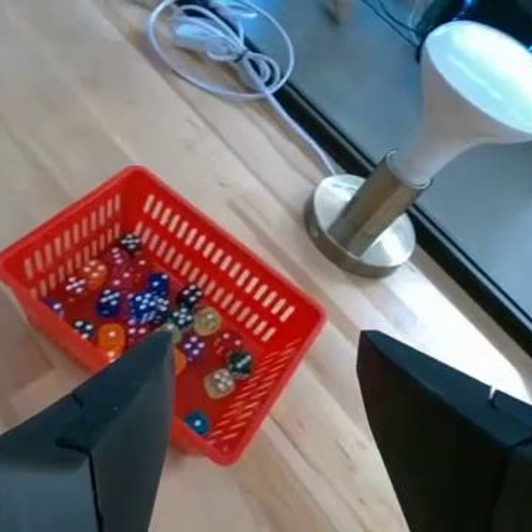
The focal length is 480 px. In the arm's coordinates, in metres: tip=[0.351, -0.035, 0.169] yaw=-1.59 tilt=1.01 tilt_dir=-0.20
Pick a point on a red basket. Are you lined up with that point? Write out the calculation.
Red basket: pixel (269, 311)
Going straight down, the gripper lands at: (153, 496)
Error right in the image ≈ 0.059 m
Error up in the image ≈ 0.105 m
Image right, in the arm's axes = (cos(yaw), sin(yaw)) = (cos(-1.59), sin(-1.59)) = (-0.019, -1.000)
Image up, in the arm's axes = (-sin(yaw), cos(yaw)) = (1.000, -0.019)
Move = error right × image right + error up × image up = 0.059 × (-0.019, -1.000) + 0.105 × (1.000, -0.019) = (0.104, -0.061) m
New position = tip + move = (0.351, -0.035) + (0.104, -0.061) = (0.455, -0.096) m
Distance to move = √(0.104² + (-0.061)²) = 0.121 m
Lined up (within 0.02 m)? 0.121 ≥ 0.02, so no
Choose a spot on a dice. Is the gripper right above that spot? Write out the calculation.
Dice: pixel (108, 300)
Going straight down, the gripper lands at: (153, 496)
Error right in the image ≈ -0.040 m
Error up in the image ≈ 0.103 m
Image right, in the arm's axes = (cos(yaw), sin(yaw)) = (cos(-1.59), sin(-1.59)) = (-0.019, -1.000)
Image up, in the arm's axes = (-sin(yaw), cos(yaw)) = (1.000, -0.019)
Move = error right × image right + error up × image up = -0.040 × (-0.019, -1.000) + 0.103 × (1.000, -0.019) = (0.104, 0.038) m
New position = tip + move = (0.351, -0.035) + (0.104, 0.038) = (0.455, 0.003) m
Distance to move = √(0.104² + 0.038²) = 0.111 m
Lined up (within 0.02 m)? 0.111 ≥ 0.02, so no
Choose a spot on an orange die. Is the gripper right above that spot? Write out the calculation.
Orange die: pixel (95, 268)
Going straight down, the gripper lands at: (153, 496)
Error right in the image ≈ -0.051 m
Error up in the image ≈ 0.124 m
Image right, in the arm's axes = (cos(yaw), sin(yaw)) = (cos(-1.59), sin(-1.59)) = (-0.019, -1.000)
Image up, in the arm's axes = (-sin(yaw), cos(yaw)) = (1.000, -0.019)
Move = error right × image right + error up × image up = -0.051 × (-0.019, -1.000) + 0.124 × (1.000, -0.019) = (0.125, 0.049) m
New position = tip + move = (0.351, -0.035) + (0.125, 0.049) = (0.476, 0.014) m
Distance to move = √(0.125² + 0.049²) = 0.134 m
Lined up (within 0.02 m)? 0.134 ≥ 0.02, so no
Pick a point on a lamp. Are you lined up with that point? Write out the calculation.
Lamp: pixel (492, 102)
Going straight down, the gripper lands at: (153, 496)
Error right in the image ≈ 0.156 m
Error up in the image ≈ 0.191 m
Image right, in the arm's axes = (cos(yaw), sin(yaw)) = (cos(-1.59), sin(-1.59)) = (-0.019, -1.000)
Image up, in the arm's axes = (-sin(yaw), cos(yaw)) = (1.000, -0.019)
Move = error right × image right + error up × image up = 0.156 × (-0.019, -1.000) + 0.191 × (1.000, -0.019) = (0.188, -0.160) m
New position = tip + move = (0.351, -0.035) + (0.188, -0.160) = (0.539, -0.195) m
Distance to move = √(0.188² + (-0.160)²) = 0.247 m
Lined up (within 0.02 m)? 0.247 ≥ 0.02, so no
